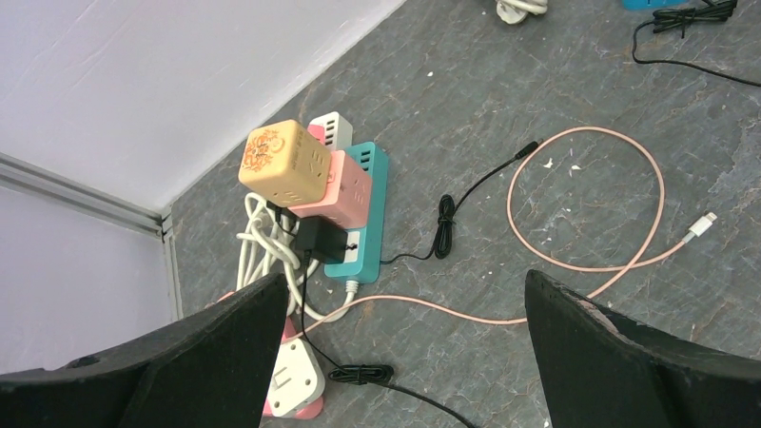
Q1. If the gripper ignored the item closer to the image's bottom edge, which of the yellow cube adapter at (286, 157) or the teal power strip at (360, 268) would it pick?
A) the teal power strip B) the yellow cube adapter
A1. B

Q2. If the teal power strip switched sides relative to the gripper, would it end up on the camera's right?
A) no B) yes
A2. B

